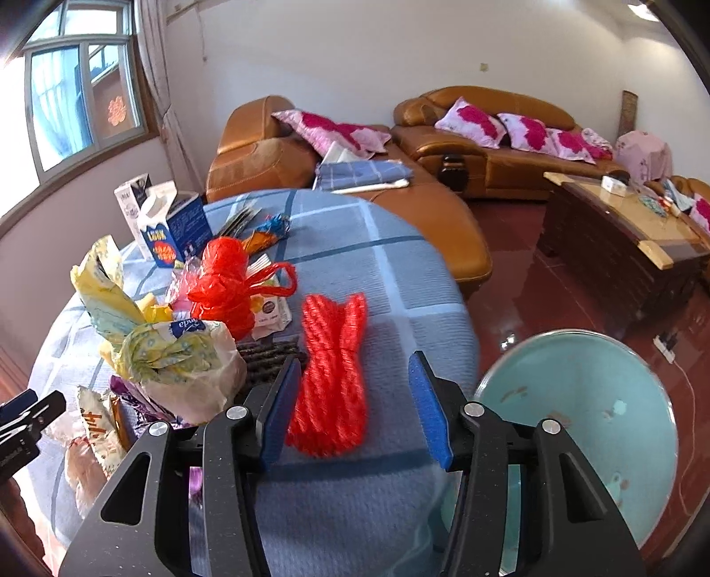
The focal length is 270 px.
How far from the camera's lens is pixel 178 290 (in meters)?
0.206

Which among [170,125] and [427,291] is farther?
[170,125]

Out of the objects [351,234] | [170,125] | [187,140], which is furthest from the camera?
[187,140]

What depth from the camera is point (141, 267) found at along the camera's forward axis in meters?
0.331

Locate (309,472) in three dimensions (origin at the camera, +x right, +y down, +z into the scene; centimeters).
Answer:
(-2.2, 9.5, 12.0)

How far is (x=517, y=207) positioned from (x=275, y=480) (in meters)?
2.076

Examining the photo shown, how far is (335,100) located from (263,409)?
2550 millimetres

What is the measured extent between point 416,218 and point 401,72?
2.001 meters

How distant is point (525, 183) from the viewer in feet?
5.046

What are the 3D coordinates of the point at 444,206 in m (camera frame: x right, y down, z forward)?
(0.306, -0.280, 0.838)

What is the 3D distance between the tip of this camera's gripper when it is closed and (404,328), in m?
0.072

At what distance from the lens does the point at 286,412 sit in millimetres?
92

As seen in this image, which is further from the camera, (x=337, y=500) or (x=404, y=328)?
(x=404, y=328)

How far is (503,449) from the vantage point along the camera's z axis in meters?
0.053

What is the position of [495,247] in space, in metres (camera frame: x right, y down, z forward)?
(0.775, -0.233, 1.316)

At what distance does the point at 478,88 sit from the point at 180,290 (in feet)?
8.703

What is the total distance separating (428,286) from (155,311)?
20.9 cm

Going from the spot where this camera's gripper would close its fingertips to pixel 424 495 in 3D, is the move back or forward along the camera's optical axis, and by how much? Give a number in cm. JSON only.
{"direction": "back", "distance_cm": 2.2}

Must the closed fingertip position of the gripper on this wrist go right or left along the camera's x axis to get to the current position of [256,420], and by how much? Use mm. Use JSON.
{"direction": "left", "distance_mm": 30}

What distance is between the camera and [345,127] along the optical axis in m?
1.431

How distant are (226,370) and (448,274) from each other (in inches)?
7.58

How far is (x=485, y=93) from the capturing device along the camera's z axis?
5.609 feet

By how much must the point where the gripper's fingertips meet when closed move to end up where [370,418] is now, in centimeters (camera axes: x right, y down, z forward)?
(1.0, 3.5, 1.3)

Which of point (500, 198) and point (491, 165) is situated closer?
point (491, 165)

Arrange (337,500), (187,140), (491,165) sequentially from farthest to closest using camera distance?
1. (187,140)
2. (491,165)
3. (337,500)

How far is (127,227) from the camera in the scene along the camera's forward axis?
1.373 metres

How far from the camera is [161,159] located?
171.2 cm
